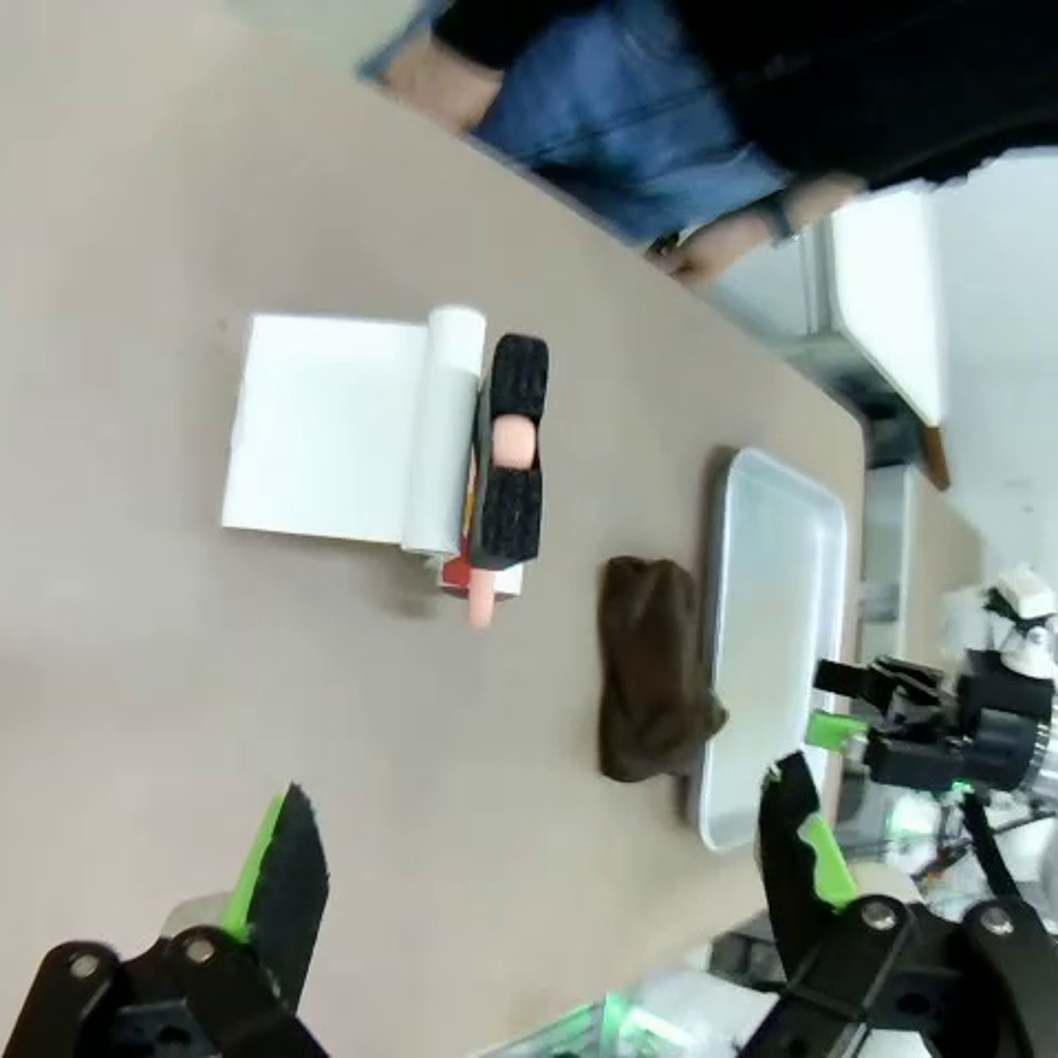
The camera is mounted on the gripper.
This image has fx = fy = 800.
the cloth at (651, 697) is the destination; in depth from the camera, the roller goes farther
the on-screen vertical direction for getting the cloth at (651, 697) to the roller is up
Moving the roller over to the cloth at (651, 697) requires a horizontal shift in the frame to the right.
